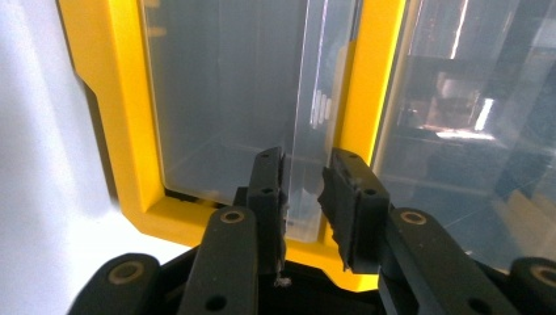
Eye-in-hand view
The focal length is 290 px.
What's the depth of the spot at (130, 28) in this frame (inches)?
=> 4.0 in
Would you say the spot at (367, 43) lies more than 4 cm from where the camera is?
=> Yes
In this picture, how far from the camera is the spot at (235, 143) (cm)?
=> 10.0 cm
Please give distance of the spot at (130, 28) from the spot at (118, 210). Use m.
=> 0.098 m
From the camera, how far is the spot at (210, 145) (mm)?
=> 104 mm
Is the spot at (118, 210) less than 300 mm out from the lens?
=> Yes
